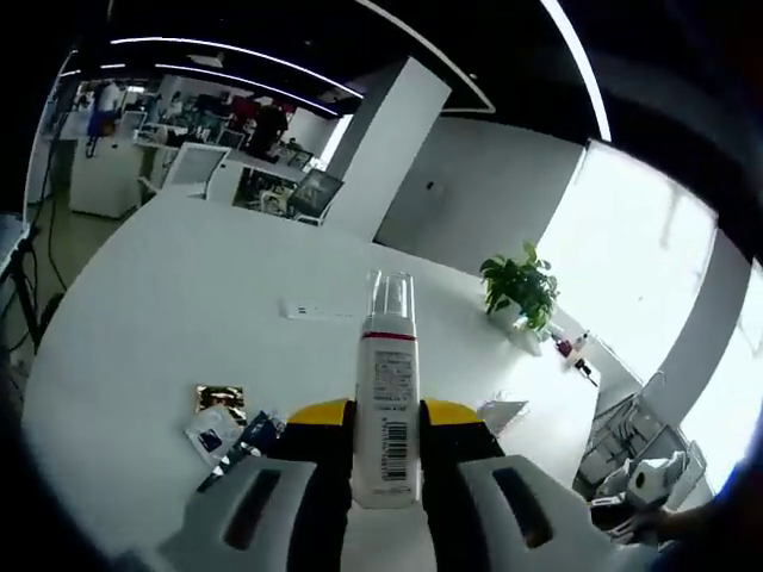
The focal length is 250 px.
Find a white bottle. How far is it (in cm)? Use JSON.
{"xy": [388, 417], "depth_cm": 9.2}
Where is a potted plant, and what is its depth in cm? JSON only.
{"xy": [521, 286], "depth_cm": 88.4}
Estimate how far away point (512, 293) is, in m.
0.911
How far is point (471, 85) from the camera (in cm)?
214.8
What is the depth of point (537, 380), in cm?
67.2
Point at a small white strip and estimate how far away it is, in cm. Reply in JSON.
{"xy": [304, 311], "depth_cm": 47.5}
